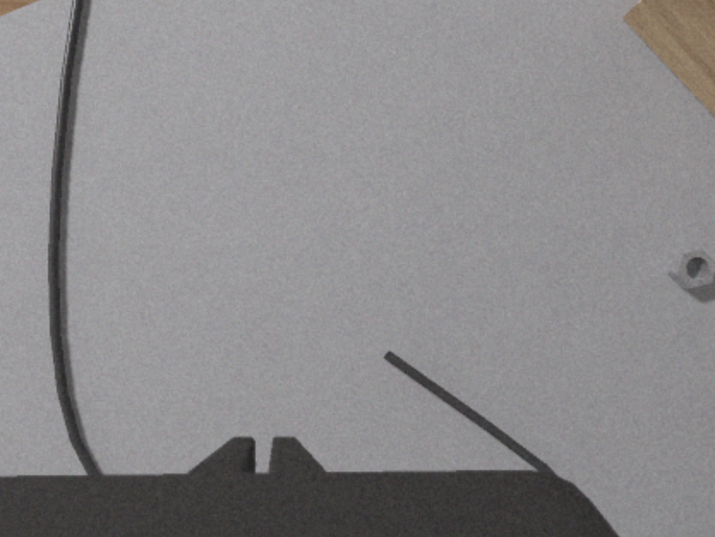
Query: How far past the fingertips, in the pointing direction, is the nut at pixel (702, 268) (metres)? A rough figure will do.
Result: Roughly 0.09 metres.
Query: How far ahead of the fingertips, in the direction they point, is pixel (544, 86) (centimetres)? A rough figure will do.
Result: It's 11 centimetres.
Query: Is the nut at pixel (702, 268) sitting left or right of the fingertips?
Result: Right for the nut at pixel (702, 268).
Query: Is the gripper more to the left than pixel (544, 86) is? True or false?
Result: True.
